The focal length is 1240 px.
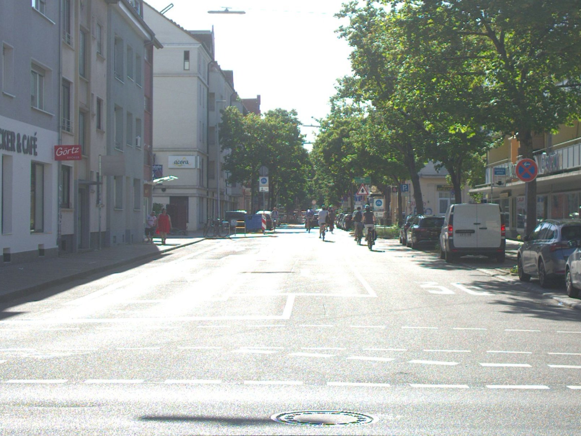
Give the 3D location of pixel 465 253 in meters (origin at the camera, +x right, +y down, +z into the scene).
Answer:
(5.59, 1.13, 39.82)

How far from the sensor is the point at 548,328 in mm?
17616

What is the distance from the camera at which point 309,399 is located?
1018 cm

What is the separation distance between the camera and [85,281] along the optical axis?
29.9 metres

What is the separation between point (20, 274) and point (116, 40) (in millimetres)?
21958

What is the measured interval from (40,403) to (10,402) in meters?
0.26

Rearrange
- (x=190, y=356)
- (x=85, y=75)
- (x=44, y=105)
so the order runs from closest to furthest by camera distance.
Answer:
(x=190, y=356) < (x=44, y=105) < (x=85, y=75)

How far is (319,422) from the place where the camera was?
889 cm

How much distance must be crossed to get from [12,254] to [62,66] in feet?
26.9

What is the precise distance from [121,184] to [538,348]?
3645 centimetres

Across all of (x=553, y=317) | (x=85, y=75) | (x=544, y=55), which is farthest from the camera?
(x=85, y=75)

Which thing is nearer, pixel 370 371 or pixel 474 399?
pixel 474 399

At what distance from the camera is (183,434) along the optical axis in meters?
8.36

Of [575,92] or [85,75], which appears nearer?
[575,92]

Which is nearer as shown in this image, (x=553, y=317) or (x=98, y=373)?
(x=98, y=373)

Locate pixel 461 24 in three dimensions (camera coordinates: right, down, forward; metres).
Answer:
(4.20, -4.71, 30.47)

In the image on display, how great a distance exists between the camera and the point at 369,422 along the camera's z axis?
9.03 metres

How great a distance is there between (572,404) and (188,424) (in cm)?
325

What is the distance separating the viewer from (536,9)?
1127 inches

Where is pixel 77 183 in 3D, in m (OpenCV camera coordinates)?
(-7.22, -1.17, 42.17)

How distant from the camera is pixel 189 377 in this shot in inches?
450

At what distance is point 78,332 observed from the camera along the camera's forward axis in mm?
16680

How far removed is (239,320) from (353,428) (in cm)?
942
